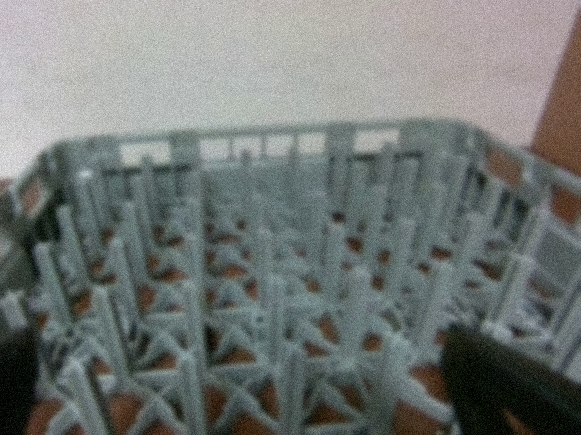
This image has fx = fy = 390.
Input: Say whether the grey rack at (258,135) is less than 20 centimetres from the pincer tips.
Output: nope
